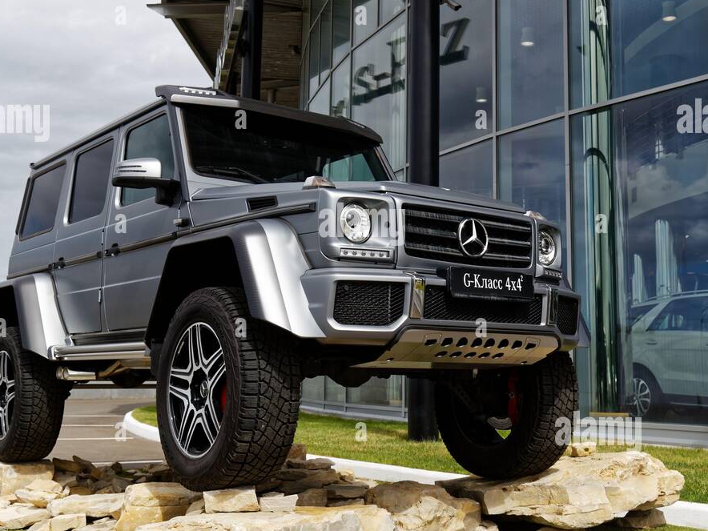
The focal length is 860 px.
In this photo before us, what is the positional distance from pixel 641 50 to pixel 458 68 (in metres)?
3.43

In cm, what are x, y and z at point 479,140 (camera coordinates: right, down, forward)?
(188, -187, 1287)

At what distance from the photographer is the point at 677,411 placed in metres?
9.79

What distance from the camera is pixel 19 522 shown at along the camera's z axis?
5.27 metres

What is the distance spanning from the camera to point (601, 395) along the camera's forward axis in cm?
1063

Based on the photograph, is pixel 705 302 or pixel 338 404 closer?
pixel 705 302

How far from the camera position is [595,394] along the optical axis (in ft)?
35.1

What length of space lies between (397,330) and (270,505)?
1101mm

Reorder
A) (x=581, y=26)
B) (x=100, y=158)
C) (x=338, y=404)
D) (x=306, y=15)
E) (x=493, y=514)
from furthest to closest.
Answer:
(x=306, y=15) → (x=338, y=404) → (x=581, y=26) → (x=100, y=158) → (x=493, y=514)

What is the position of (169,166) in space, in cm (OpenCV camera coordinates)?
(-108, -58, 504)

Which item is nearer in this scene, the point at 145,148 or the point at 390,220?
the point at 390,220

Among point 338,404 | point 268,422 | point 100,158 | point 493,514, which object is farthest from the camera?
point 338,404

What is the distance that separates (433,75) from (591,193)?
2.80 m

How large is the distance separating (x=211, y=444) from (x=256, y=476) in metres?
0.30

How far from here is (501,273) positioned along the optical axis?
4236 millimetres

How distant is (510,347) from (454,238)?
0.60 meters

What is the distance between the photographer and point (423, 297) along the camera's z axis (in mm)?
3902

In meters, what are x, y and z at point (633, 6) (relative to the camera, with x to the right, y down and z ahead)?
(3.57, -3.31, 10.97)

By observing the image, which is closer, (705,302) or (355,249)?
(355,249)

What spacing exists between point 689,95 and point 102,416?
13686mm

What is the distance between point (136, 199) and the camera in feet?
17.7

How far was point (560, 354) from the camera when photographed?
4.86 metres

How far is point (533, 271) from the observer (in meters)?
4.49
